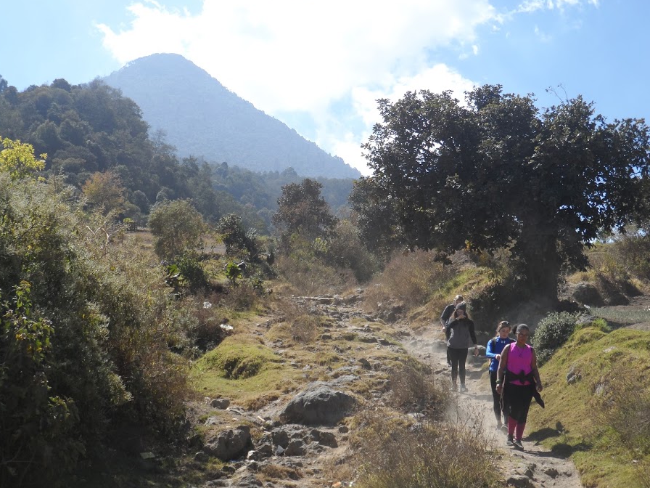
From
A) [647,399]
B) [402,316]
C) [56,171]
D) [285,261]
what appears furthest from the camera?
[56,171]

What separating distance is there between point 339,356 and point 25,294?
8.37m

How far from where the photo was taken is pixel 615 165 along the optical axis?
47.7 ft

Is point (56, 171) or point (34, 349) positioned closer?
point (34, 349)

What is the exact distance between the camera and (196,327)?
1588cm

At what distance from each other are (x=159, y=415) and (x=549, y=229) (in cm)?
1059

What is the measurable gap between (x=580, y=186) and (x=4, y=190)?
40.8 ft

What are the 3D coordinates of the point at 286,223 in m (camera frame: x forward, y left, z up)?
(45.66, 2.98, 1.61)

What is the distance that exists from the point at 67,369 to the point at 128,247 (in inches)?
222

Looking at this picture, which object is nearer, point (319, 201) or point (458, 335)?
point (458, 335)

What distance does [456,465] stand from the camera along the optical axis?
20.4 ft

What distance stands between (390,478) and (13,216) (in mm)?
5457

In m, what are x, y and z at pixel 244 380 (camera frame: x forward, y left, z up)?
(12.47, 1.71, -2.90)

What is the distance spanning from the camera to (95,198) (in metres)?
48.3

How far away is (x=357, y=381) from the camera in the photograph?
1121 cm

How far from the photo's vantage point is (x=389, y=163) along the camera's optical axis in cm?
1726

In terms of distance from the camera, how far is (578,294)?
1813 cm

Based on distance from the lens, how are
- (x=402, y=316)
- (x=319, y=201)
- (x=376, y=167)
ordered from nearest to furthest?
(x=376, y=167), (x=402, y=316), (x=319, y=201)

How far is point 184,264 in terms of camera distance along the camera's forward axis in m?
21.1

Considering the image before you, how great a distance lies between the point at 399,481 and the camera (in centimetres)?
617

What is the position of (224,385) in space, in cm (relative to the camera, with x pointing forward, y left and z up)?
(1193, 205, -290)

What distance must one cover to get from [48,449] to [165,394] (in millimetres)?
2625

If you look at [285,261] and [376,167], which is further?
[285,261]
